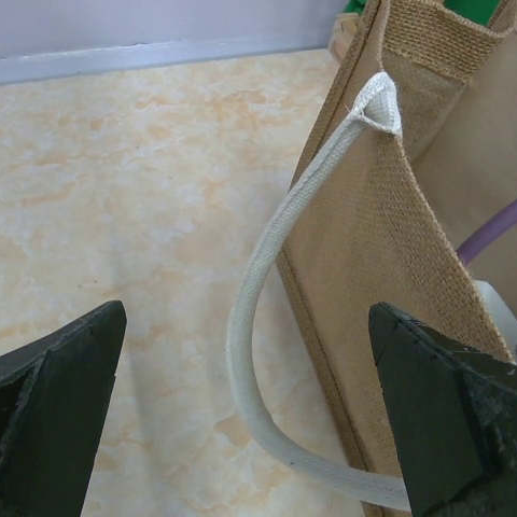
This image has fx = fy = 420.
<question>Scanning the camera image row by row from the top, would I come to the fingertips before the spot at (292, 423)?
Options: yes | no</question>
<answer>yes</answer>
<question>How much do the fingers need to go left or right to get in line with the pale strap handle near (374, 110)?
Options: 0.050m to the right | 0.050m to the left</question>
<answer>0.050m to the right</answer>
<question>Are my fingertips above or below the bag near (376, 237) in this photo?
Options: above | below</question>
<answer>below</answer>
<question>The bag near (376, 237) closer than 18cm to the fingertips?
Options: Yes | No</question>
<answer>Yes</answer>
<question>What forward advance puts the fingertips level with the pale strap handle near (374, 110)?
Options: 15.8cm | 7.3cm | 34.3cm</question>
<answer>7.3cm</answer>
